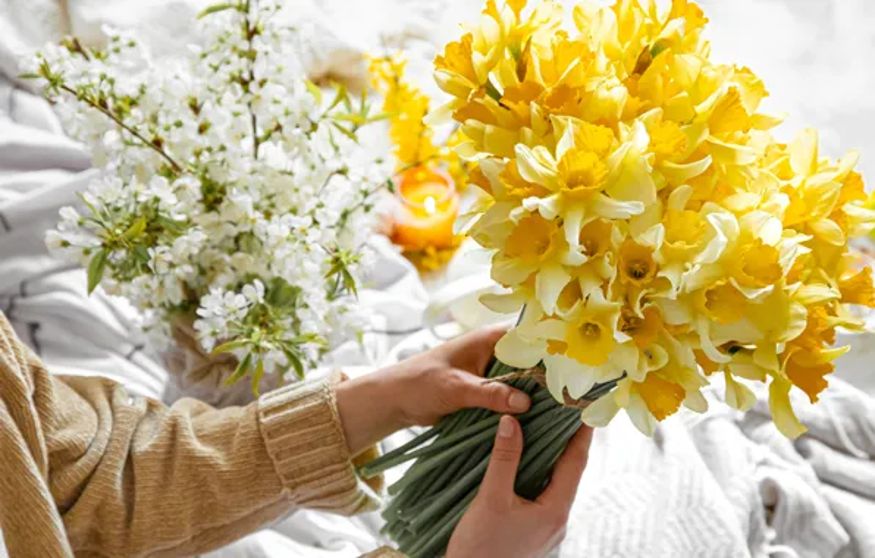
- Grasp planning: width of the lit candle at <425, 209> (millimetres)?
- 62 millimetres
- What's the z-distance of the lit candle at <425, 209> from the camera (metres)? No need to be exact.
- 1.52 metres
